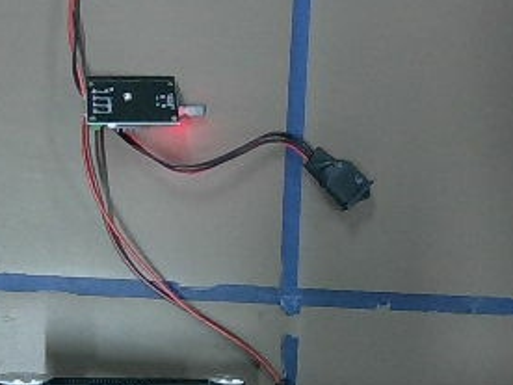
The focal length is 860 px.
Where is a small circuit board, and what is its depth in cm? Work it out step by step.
Location: (134, 105)
Endpoints: (86, 102), (181, 102)
Size in pixels = 181 − 86 = 95 px
True size ≈ 5.2 cm
Distance = focal length × true size ÷ size in pixels = 860 × 5.2 ÷ 95 = 47.1 cm
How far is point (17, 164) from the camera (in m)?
0.489
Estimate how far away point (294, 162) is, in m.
0.489
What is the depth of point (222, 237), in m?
0.489
